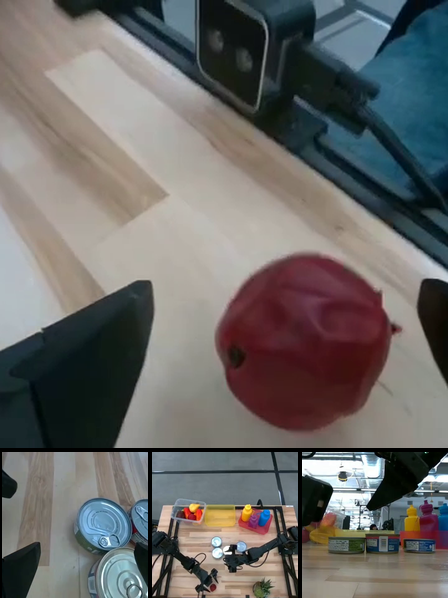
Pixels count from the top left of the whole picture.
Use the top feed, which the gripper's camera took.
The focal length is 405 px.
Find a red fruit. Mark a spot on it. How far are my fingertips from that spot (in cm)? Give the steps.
Where the fingertips would meet: at (294, 298), depth ≈ 11.0 cm
Red fruit: at (305, 341), depth ≈ 9.5 cm
Ahead = object depth - fingertip depth = 9.5 - 11.0 = -1.5 cm
Right of the fingertips ≈ 0.1 cm
Down from the fingertips ≈ 0.8 cm
Distance = sqrt(ahead^2 + right^2 + down^2) = sqrt((-1.5)^2 + 0.1^2 + 0.8^2) = 1.7 cm
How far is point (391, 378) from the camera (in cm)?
13.0
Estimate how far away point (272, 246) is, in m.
0.156
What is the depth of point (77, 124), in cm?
19.1
